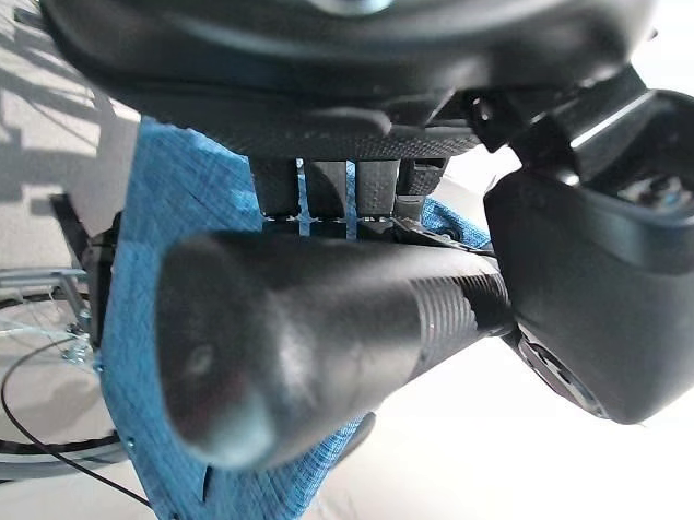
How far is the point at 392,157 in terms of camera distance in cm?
8.4

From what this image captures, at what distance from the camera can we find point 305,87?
0.052 meters

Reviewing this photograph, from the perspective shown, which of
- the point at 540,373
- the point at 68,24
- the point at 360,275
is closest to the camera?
the point at 68,24

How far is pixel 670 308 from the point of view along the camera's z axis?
6.0cm

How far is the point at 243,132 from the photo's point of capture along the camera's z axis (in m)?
0.064

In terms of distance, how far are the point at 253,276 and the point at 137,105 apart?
34mm

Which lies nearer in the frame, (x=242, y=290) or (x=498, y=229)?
(x=242, y=290)

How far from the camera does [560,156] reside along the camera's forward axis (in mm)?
63

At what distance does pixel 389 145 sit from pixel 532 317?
0.190 ft

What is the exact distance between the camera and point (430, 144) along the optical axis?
76 millimetres

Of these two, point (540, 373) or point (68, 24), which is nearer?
point (68, 24)

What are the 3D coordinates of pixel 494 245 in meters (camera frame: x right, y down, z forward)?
(0.040, -0.004, 0.088)

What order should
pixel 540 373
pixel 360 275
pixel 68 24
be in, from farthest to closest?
pixel 540 373 > pixel 360 275 > pixel 68 24

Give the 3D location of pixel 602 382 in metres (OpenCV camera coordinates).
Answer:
(0.061, 0.029, 0.075)

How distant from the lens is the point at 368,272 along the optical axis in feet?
0.228

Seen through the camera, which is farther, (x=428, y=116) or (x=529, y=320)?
(x=529, y=320)

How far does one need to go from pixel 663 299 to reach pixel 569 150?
33 mm

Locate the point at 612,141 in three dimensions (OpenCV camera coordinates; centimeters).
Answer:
(4.9, -2.2, 6.0)

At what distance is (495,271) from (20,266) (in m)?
0.728

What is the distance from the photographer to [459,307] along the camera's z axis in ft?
0.278

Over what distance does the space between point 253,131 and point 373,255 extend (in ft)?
0.115

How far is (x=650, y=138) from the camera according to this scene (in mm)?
59
